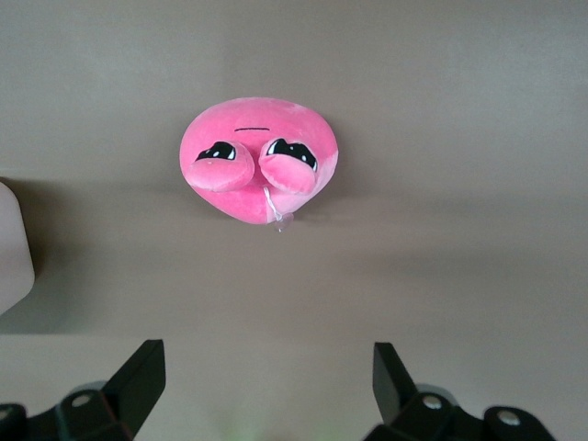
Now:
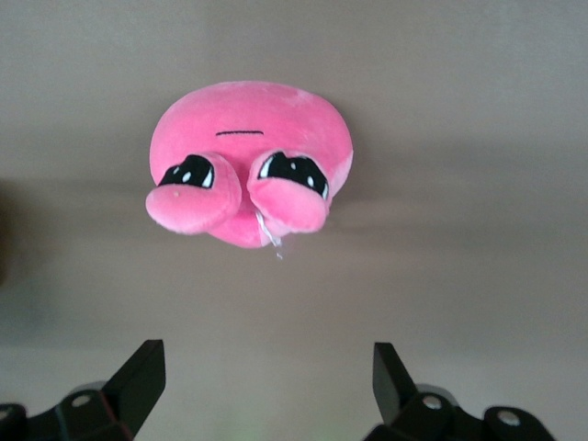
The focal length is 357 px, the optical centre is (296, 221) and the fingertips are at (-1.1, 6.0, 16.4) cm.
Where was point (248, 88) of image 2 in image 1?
[257, 101]
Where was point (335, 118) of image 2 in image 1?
[323, 124]
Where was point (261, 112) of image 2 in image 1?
[268, 116]
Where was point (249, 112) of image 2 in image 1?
[259, 116]
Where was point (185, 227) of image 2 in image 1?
[215, 185]
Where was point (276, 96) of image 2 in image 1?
[278, 106]
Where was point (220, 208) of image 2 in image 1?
[240, 172]
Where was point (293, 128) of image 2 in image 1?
[291, 127]
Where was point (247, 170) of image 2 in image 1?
[258, 153]
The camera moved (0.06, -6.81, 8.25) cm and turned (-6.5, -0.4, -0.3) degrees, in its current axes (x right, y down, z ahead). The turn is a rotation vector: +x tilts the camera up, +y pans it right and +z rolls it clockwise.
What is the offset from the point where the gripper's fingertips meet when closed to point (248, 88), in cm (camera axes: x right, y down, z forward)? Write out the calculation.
In image 1: (257, 101)
Lens distortion: small
Corrected for the turn = (257, 101) rotated by (6.5, 0.4, 0.3) degrees = (259, 54)
Disparity in y = 54 - 88 = -34 px
Pixels from centre = 54 - 221 = -167 px
Depth = (focal length · move down - pixels from centre · move ahead) / disparity = (357 · (-6.81) - (-167) · 8.25) / (-34) = (-2431.17 - (-1377.75)) / (-34) = -1053.42 / (-34) = 31.0 cm
Right of the camera = (x - centre x) · depth / focal length = (248 - 296) · 31.0 / 357 = -4.2 cm
Down from the camera = (y - centre y) · depth / focal length = (88 - 221) · 31.0 / 357 = -11.5 cm
Offset = (right, down, depth) - fingertips = (-4.2, -11.5, 31.0) - (-1.1, 6.0, 16.4) = (-3.1, -17.5, 14.6) cm
Between the fingers? no
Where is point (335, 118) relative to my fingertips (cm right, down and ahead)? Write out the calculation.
In image 1: (323, 124)
Lens distortion: small
Corrected for the turn = (323, 124) rotated by (6.5, 0.4, 0.3) degrees = (327, 79)
Disparity in y = 79 - 118 = -39 px
Pixels from centre = 79 - 221 = -142 px
Depth = (focal length · move down - pixels from centre · move ahead) / disparity = (357 · (-6.81) - (-142) · 8.25) / (-39) = (-2431.17 - (-1171.5)) / (-39) = -1259.67 / (-39) = 32.3 cm
Right of the camera = (x - centre x) · depth / focal length = (335 - 296) · 32.3 / 357 = 3.5 cm
Down from the camera = (y - centre y) · depth / focal length = (118 - 221) · 32.3 / 357 = -9.3 cm
Offset = (right, down, depth) - fingertips = (3.5, -9.3, 32.3) - (-1.1, 6.0, 16.4) = (4.6, -15.3, 15.9) cm
Between the fingers? no
